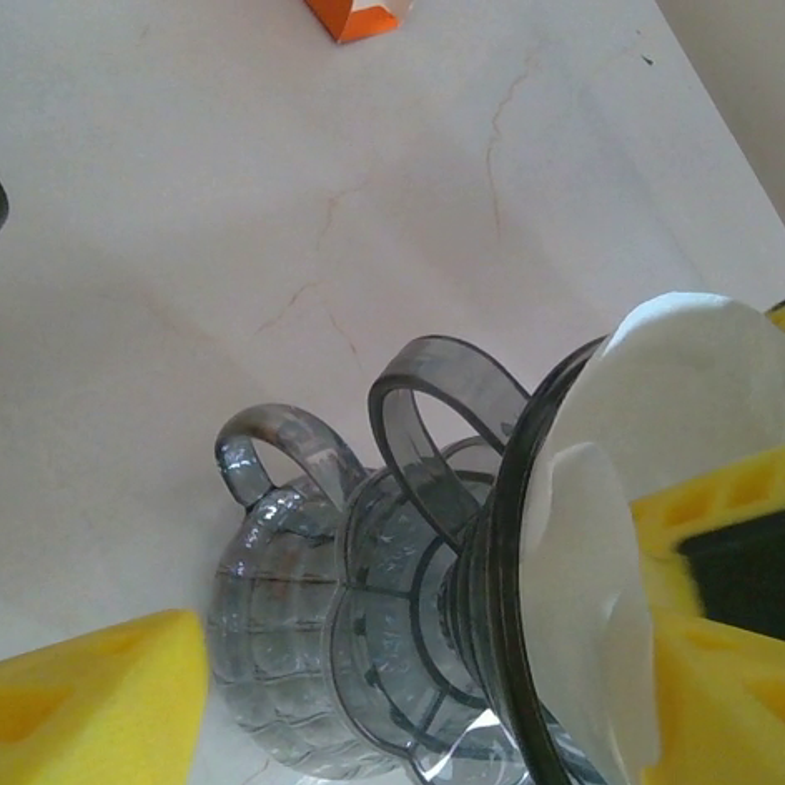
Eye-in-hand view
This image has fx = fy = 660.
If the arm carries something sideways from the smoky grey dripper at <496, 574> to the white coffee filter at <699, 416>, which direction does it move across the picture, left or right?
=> right
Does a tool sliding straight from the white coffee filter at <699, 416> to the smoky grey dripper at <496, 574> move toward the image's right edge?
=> no
